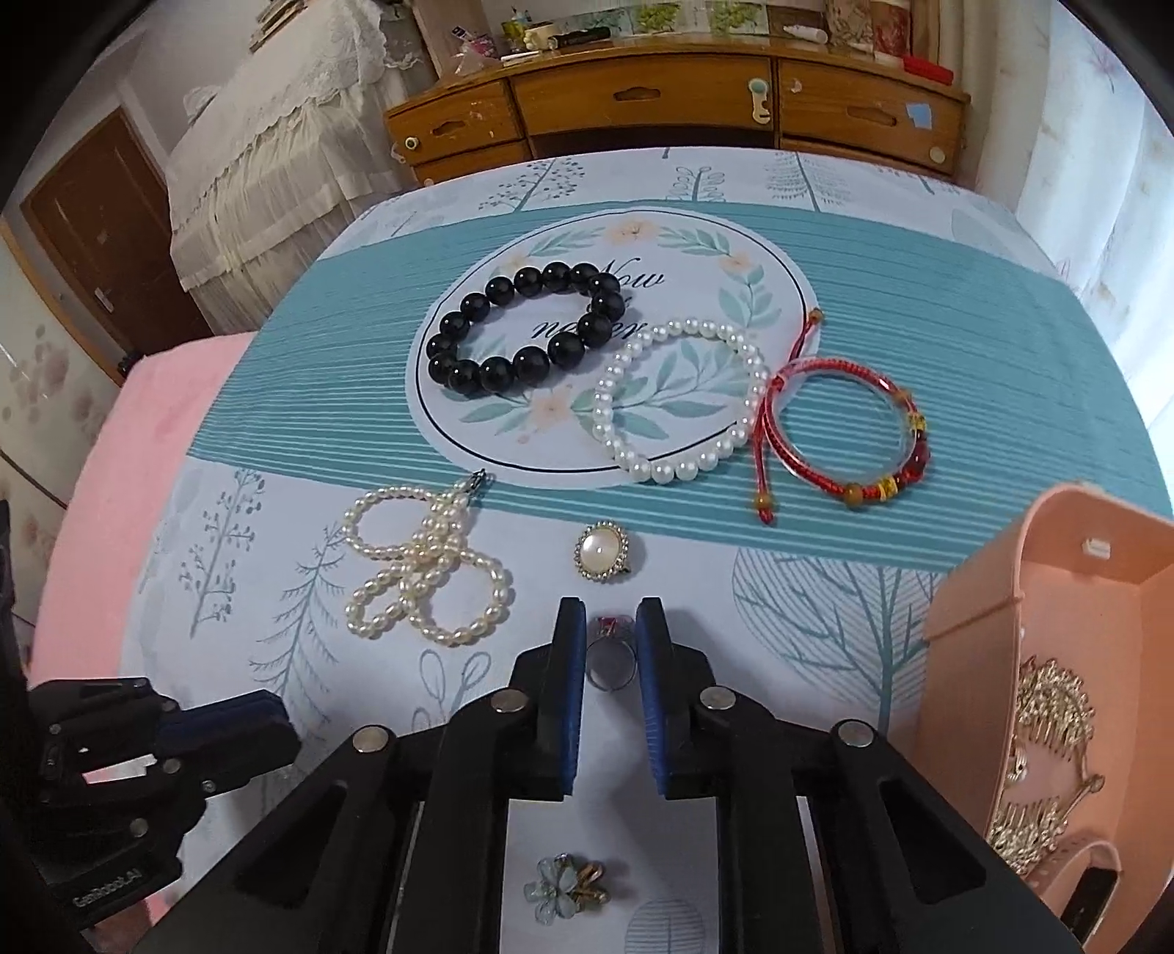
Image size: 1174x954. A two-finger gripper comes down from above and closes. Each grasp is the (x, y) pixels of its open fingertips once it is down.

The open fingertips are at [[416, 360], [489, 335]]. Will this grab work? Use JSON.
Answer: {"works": true}

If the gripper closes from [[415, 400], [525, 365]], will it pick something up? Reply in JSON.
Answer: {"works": false, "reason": "finger_hits_object"}

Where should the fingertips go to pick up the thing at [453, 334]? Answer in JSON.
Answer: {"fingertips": [[538, 404], [624, 274]]}

